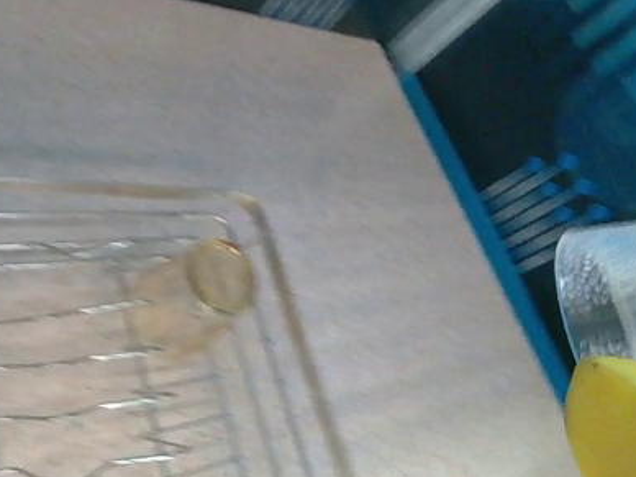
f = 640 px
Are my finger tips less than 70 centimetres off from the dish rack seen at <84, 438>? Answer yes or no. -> Yes
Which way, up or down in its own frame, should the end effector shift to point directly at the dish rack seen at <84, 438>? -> Down
